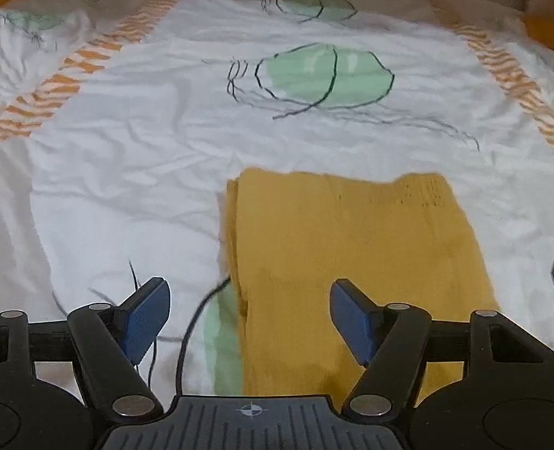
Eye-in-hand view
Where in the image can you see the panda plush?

not visible

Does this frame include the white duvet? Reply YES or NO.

YES

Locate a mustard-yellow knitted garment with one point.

column 353, row 246

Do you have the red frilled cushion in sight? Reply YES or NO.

NO

